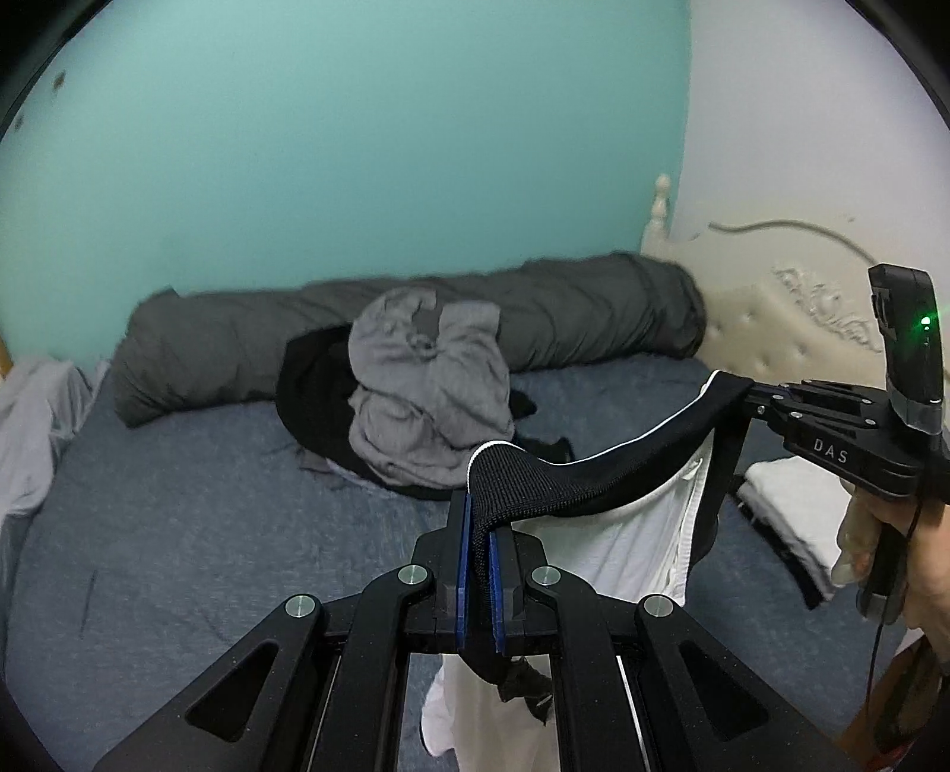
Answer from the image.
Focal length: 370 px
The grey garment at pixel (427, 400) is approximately three hundred twenty-one millimetres in width.
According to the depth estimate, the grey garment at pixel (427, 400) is six hundred thirty-nine millimetres from the camera.
